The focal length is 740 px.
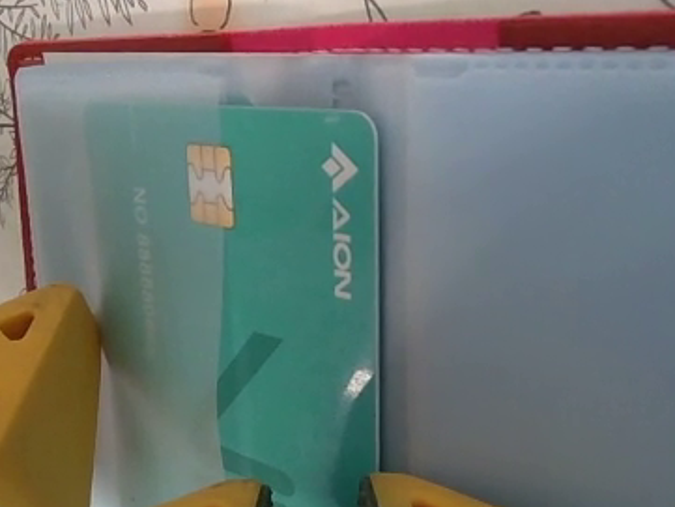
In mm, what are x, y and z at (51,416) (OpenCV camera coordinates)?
(-41, 23, 104)

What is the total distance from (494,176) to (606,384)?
2.4 cm

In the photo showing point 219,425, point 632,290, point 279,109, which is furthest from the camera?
point 219,425

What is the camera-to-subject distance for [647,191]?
70mm

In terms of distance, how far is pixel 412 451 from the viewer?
95 mm

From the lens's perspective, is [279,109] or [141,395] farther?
[141,395]

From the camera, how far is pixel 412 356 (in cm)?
9.1

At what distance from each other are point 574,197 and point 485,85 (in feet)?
0.050

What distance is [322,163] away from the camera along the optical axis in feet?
0.298

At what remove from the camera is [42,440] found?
3.96 inches

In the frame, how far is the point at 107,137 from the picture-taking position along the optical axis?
11.5 cm

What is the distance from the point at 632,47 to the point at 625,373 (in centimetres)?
3.2

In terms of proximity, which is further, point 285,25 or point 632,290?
point 285,25

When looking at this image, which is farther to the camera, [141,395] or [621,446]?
[141,395]

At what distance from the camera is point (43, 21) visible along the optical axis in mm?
139

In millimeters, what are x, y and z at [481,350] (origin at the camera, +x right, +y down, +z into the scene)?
(16, 11, 85)

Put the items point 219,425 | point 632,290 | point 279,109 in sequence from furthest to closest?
point 219,425, point 279,109, point 632,290

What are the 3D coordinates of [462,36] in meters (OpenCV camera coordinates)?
(0.014, -0.024, 0.083)

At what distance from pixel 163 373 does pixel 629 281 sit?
76 millimetres

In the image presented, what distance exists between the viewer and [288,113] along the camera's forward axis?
0.303ft

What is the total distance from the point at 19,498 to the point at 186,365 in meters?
0.031

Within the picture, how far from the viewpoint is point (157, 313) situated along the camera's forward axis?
0.117m
